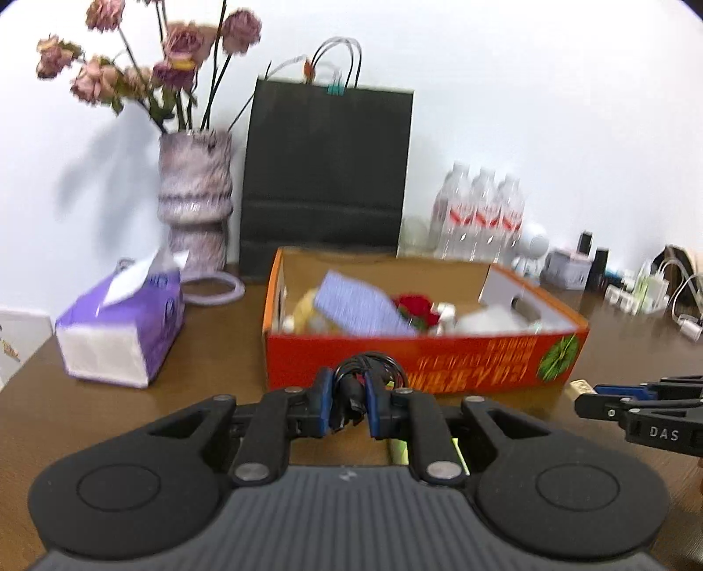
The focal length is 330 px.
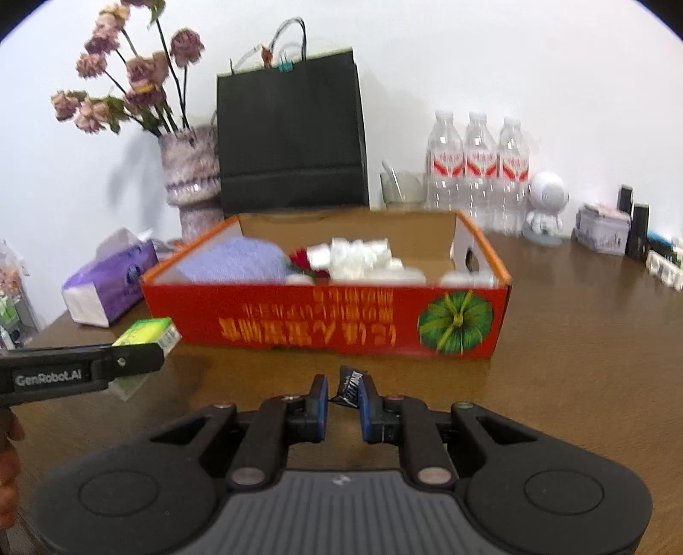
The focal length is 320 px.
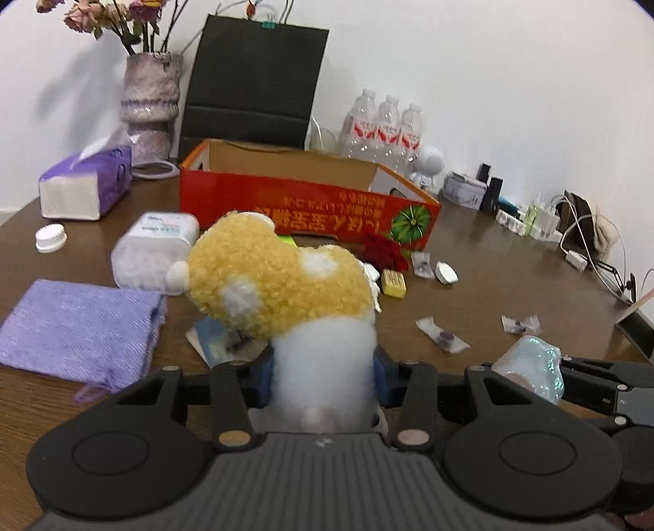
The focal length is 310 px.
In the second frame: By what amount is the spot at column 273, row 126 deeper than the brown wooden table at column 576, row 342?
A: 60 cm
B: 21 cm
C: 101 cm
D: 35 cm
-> B
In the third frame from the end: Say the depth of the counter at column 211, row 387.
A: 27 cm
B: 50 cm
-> A
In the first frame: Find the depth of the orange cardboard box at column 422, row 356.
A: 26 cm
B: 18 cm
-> A
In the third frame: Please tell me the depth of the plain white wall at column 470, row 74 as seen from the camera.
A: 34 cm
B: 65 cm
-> B
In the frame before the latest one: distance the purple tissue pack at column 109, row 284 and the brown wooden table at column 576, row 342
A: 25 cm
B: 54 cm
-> B
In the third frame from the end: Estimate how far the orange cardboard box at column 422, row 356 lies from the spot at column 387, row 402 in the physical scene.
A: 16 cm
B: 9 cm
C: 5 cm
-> A
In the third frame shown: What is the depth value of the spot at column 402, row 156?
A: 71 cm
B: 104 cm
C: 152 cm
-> A
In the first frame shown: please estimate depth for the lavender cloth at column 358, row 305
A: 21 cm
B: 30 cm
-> B
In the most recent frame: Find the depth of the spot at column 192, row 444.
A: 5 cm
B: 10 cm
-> A
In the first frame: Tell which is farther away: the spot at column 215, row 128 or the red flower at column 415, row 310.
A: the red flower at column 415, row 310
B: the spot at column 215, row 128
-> B
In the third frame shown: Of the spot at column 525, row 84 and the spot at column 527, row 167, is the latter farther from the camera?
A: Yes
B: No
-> A
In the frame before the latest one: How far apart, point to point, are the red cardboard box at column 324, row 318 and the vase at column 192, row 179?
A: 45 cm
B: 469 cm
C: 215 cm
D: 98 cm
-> A
